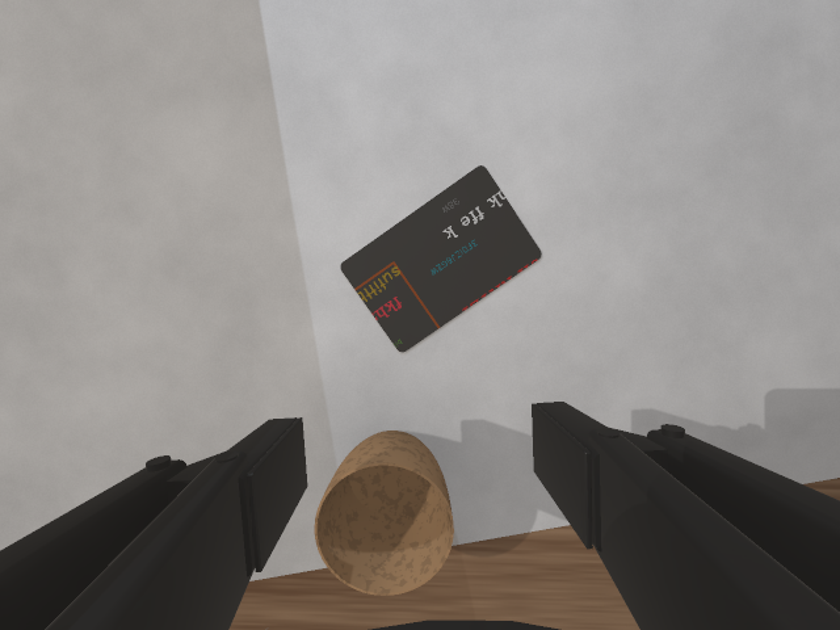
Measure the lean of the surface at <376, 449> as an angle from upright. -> 2°
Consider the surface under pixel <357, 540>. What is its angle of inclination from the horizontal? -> 84°
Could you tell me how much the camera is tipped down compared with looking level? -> 86°
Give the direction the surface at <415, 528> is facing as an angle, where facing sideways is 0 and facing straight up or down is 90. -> 10°
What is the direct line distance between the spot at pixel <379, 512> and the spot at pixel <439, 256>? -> 13 cm
